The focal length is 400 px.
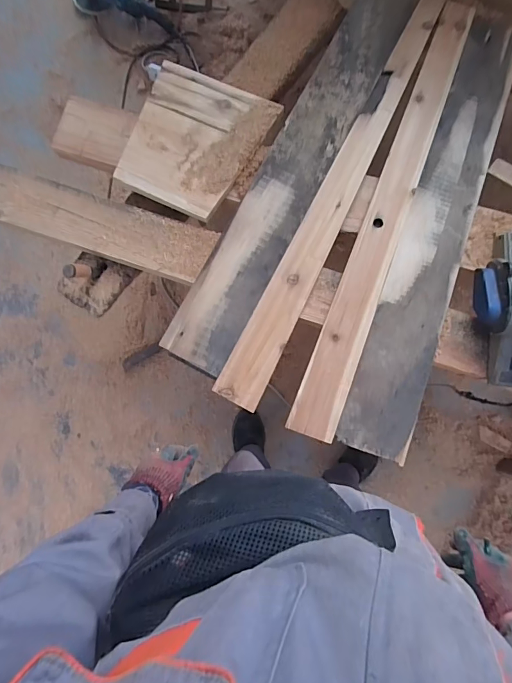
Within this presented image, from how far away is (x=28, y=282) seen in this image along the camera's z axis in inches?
58.94

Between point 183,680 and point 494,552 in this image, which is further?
point 494,552

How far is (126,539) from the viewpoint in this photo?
45.0 cm

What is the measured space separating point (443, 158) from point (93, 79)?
4.555ft

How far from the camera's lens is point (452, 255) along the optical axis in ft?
2.852

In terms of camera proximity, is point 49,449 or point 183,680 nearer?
point 183,680

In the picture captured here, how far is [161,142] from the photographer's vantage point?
3.055ft

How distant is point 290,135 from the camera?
36.29 inches

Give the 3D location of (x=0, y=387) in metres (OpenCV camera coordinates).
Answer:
(-0.941, 0.169, 1.468)

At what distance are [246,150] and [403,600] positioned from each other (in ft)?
2.957

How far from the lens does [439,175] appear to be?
0.891 meters

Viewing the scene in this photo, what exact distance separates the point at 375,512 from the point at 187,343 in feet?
1.895

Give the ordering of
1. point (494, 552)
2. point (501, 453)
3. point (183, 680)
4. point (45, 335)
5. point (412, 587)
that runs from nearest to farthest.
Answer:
point (183, 680), point (412, 587), point (494, 552), point (501, 453), point (45, 335)

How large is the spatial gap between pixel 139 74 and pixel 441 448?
1770 millimetres

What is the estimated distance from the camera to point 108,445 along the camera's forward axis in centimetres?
144.0

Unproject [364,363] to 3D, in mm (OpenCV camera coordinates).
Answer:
(233, 48, 854)

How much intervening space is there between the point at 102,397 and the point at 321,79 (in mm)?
1201

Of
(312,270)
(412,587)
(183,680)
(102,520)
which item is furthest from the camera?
(312,270)

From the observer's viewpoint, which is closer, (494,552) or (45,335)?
(494,552)

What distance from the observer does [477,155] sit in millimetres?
890

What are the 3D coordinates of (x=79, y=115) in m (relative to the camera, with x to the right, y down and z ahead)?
(-0.428, -0.547, 0.963)

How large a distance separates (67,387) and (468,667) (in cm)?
149.1

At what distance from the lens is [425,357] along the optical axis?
853 mm
